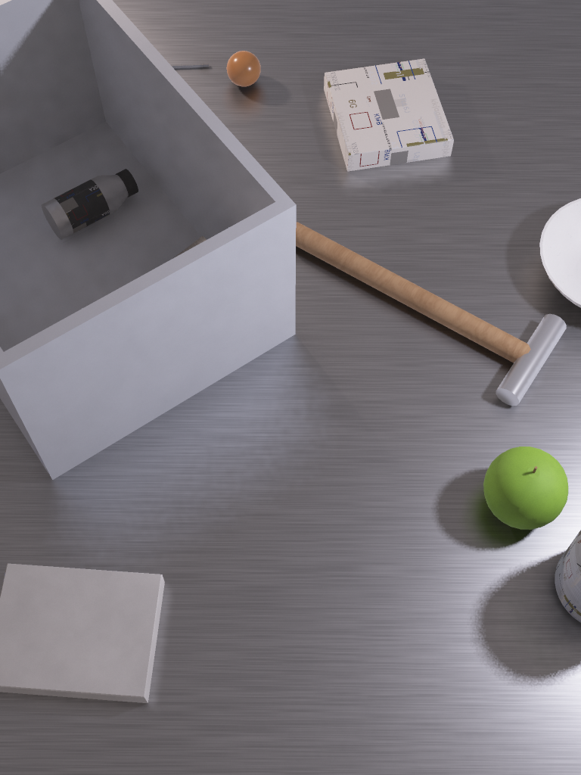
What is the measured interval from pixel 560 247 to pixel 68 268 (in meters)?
0.557

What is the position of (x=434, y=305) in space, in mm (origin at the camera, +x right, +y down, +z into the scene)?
(156, -89, 1086)

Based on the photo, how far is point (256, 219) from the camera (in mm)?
896

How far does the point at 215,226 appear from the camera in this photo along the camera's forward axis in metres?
1.093

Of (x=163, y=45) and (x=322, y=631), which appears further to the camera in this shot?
(x=163, y=45)

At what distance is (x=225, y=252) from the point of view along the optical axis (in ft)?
2.929

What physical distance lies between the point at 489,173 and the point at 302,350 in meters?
0.335

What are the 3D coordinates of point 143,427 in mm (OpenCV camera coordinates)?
(-153, 42, 1042)

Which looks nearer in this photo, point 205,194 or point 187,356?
point 187,356

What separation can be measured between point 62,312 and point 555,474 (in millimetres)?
552

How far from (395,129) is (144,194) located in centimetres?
30.8

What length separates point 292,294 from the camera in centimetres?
102.5

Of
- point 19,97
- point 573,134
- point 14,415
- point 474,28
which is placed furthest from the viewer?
point 474,28

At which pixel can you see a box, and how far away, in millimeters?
(79, 632), 914 millimeters

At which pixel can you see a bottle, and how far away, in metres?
[88, 202], 1.131 metres

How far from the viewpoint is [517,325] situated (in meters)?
1.102

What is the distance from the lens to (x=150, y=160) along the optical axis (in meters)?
1.169

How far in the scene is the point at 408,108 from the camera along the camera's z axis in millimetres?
1218

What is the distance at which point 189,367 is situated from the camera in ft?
3.313
